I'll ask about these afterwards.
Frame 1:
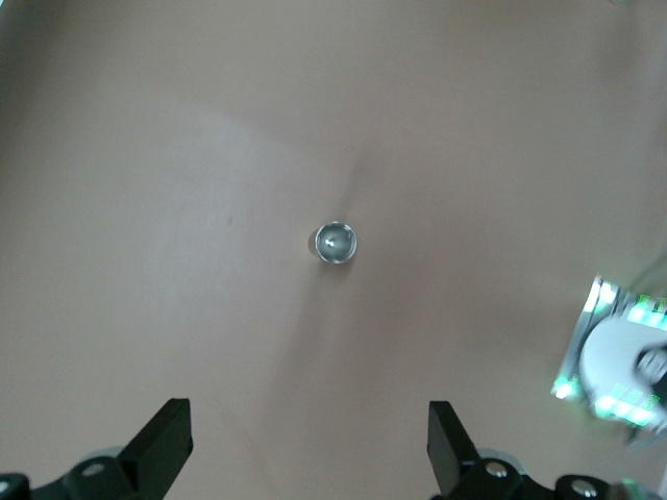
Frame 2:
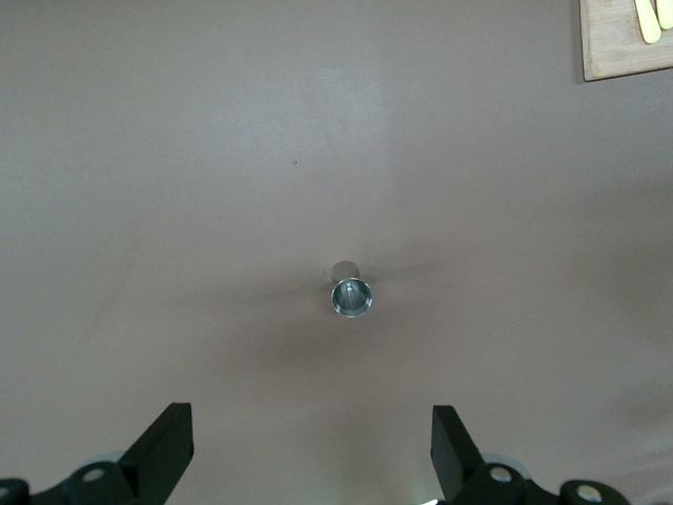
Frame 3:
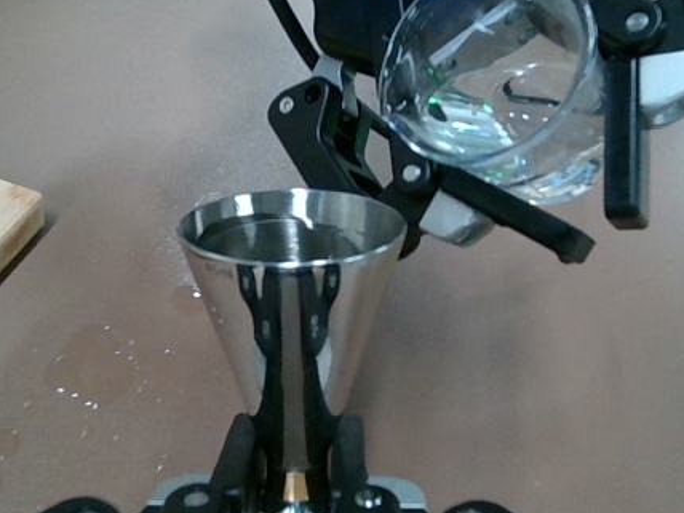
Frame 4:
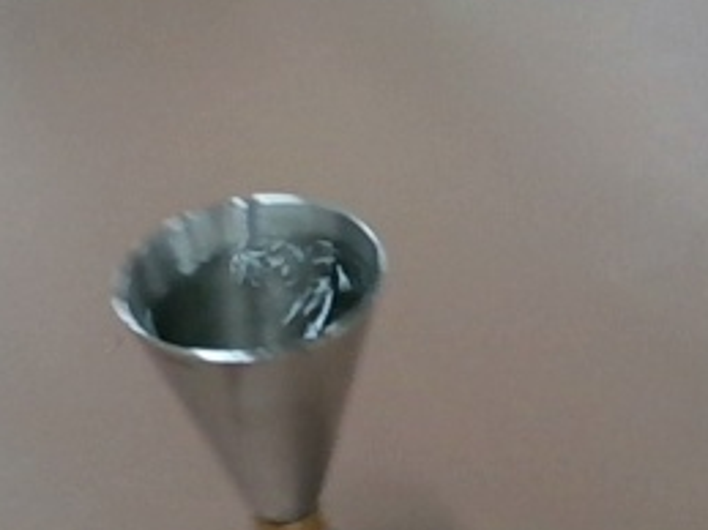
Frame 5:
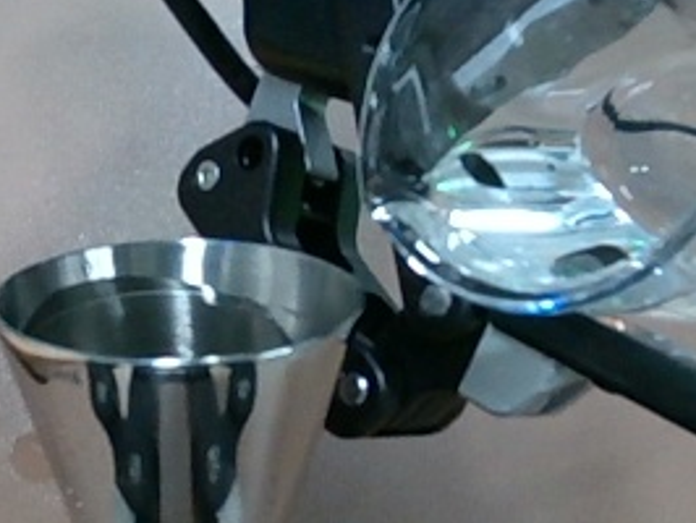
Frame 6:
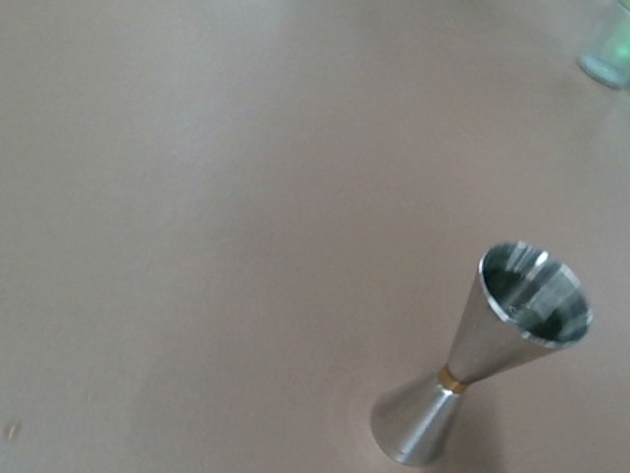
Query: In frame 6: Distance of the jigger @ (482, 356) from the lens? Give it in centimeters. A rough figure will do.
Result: 22
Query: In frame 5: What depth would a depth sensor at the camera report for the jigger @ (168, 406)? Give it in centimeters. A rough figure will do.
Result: 11
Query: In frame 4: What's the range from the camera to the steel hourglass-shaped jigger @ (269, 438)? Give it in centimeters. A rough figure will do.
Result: 20
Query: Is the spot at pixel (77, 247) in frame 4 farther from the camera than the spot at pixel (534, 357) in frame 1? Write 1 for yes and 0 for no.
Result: 0
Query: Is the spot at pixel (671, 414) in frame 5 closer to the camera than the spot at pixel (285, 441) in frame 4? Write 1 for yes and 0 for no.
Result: 1
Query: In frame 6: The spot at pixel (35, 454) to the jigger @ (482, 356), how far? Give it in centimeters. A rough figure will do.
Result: 17
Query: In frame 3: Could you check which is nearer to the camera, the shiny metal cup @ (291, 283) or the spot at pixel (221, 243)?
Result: shiny metal cup @ (291, 283)
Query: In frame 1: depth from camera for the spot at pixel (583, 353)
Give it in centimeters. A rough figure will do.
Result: 64
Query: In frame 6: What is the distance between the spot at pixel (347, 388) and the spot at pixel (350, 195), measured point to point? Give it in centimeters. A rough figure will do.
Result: 15
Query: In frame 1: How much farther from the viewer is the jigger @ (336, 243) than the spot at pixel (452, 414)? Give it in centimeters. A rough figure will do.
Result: 43
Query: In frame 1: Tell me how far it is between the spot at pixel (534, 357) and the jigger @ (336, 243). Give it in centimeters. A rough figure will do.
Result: 37
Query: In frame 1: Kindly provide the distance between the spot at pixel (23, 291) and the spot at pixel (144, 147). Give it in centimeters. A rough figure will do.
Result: 24
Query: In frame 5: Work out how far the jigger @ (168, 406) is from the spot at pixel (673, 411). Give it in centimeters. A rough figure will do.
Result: 9
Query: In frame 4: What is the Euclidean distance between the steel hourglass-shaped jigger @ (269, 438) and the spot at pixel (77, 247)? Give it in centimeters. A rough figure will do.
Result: 23
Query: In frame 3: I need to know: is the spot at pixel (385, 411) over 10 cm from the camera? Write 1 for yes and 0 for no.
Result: 1
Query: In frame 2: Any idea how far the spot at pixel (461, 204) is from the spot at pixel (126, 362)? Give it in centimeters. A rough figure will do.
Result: 53
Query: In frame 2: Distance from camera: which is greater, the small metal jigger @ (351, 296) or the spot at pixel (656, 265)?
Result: spot at pixel (656, 265)
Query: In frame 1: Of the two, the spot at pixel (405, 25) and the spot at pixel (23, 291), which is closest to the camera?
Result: spot at pixel (23, 291)
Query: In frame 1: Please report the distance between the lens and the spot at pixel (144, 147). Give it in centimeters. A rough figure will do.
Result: 53
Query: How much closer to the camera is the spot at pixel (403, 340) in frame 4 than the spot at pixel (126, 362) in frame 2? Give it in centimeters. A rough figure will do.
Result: 24
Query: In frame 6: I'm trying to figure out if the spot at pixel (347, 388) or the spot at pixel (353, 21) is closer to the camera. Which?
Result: spot at pixel (347, 388)
